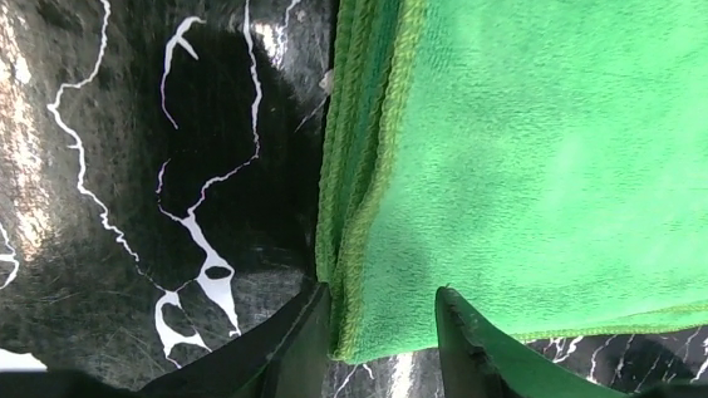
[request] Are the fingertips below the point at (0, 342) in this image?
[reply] No.
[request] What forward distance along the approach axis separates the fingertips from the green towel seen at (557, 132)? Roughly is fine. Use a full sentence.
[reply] The forward offset of the green towel from the gripper's fingertips along the gripper's axis is 44 millimeters.
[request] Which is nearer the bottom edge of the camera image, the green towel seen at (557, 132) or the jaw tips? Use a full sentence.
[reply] The jaw tips are closer to the bottom edge than the green towel seen at (557, 132).
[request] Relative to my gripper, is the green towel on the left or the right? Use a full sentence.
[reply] Relative to the gripper, the green towel is on the right.
